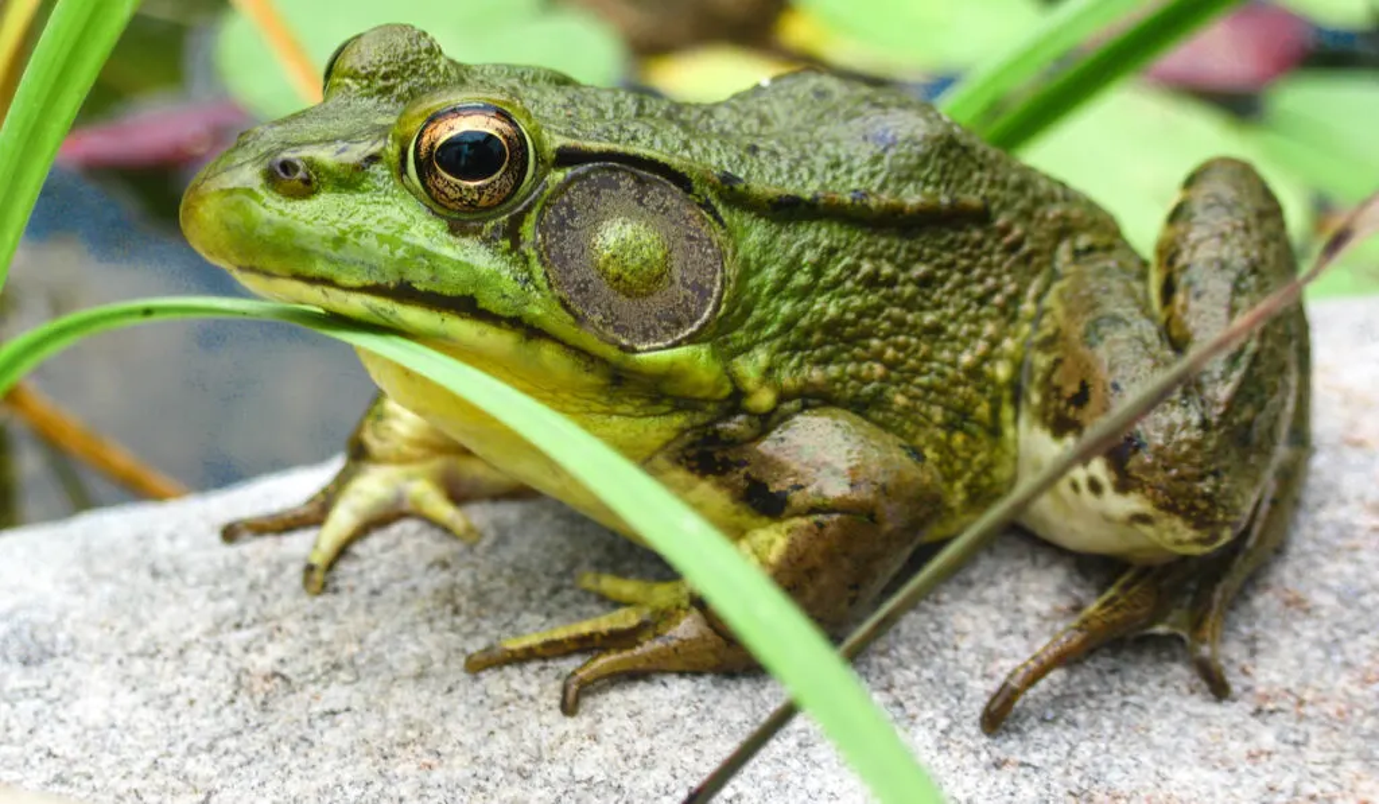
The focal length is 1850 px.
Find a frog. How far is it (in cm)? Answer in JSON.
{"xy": [768, 340], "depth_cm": 12.5}
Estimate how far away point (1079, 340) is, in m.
0.13
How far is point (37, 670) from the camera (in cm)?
12.1
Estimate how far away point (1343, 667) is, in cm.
12.4
